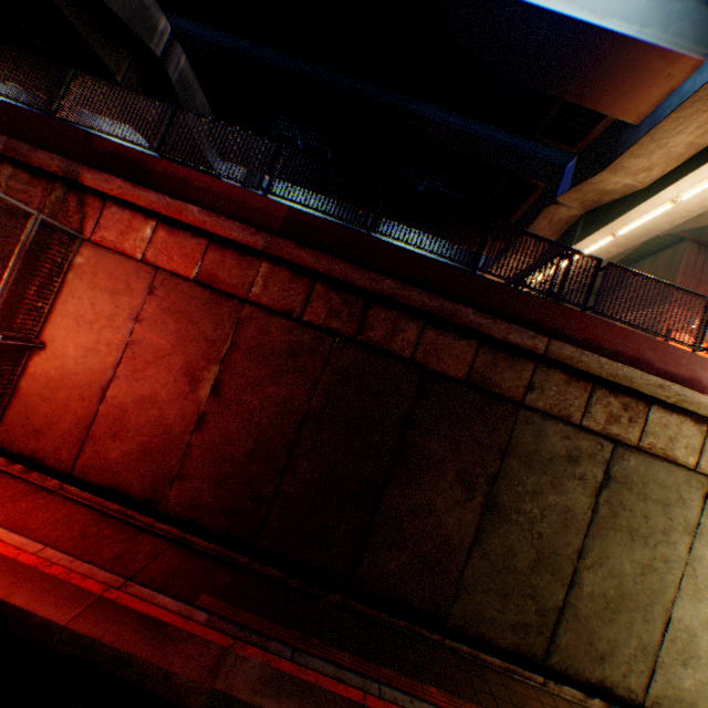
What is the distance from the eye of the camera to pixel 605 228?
42.0 feet

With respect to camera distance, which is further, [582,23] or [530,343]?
[582,23]

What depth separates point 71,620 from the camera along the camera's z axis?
14.8 feet

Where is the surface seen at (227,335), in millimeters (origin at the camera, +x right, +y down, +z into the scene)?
(-2633, -379, 7359)

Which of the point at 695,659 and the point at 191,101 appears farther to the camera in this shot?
the point at 191,101

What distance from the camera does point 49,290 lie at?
23.7 ft

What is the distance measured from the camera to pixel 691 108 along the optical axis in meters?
8.49

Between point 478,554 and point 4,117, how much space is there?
13898 millimetres

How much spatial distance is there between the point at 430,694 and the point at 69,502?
7185 mm

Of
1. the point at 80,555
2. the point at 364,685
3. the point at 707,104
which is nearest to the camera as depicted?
the point at 364,685

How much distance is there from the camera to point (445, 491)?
7105 mm

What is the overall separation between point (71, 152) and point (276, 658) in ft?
34.9

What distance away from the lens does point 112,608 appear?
4875 mm

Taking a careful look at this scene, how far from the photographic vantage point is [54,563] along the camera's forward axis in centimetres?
525

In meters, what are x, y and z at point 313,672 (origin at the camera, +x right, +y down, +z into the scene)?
(-0.58, 4.58, 5.09)

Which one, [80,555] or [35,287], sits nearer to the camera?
[80,555]

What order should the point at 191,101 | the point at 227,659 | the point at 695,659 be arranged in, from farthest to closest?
the point at 191,101 > the point at 695,659 > the point at 227,659

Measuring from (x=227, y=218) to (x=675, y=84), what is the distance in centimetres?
1154

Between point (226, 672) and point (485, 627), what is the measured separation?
495 centimetres

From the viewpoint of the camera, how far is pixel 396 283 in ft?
23.7

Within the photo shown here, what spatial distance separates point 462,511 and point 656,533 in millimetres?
3839

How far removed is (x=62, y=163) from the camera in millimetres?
7473

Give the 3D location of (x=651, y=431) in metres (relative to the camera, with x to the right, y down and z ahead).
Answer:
(5.97, 1.57, 7.11)
